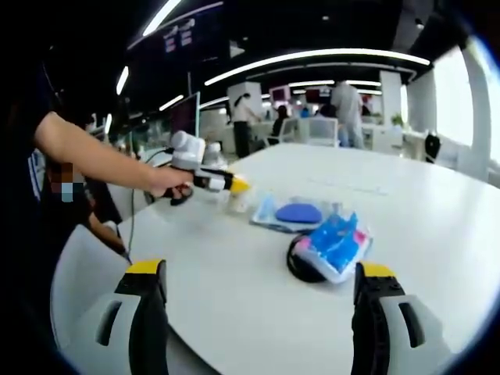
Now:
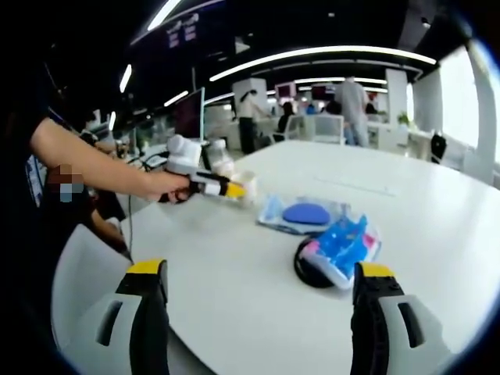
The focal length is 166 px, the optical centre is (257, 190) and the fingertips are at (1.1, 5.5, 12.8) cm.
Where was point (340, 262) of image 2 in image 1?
[331, 257]
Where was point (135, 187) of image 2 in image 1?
[140, 180]
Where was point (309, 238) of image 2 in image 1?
[301, 235]
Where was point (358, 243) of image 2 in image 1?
[349, 239]
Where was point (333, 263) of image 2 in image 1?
[324, 258]
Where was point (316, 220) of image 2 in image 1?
[308, 219]
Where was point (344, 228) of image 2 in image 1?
[336, 225]
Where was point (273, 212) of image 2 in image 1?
[267, 212]
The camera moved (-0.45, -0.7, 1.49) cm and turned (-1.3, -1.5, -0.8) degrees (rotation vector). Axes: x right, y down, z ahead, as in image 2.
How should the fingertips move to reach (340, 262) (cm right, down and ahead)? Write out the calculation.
In image 1: (331, 257)
Lens distortion: too large to triangulate
Estimated depth ≈ 21.0 cm
Right of the camera ≈ 12.4 cm
Down from the camera ≈ 10.8 cm
Offset = (right, down, depth) - fingertips = (12.4, 10.8, 21.0) - (1.1, 5.5, 12.8) = (11.3, 5.3, 8.2) cm
If I closed now, would that point be between the fingertips? no
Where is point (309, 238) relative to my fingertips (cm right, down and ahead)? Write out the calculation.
In image 1: (301, 235)
Lens distortion: small
Without the rotation = (301, 235) rotated by (1.3, 1.5, 0.8) degrees = (305, 232)
Parallax in y = 232 - 238 = -6 px, too small to triangulate
Estimated depth ≈ 29.8 cm
Right of the camera ≈ 9.9 cm
Down from the camera ≈ 9.3 cm
Offset = (right, down, depth) - fingertips = (9.9, 9.3, 29.8) - (1.1, 5.5, 12.8) = (8.8, 3.8, 17.0) cm
If I closed now, would that point be between the fingertips? no
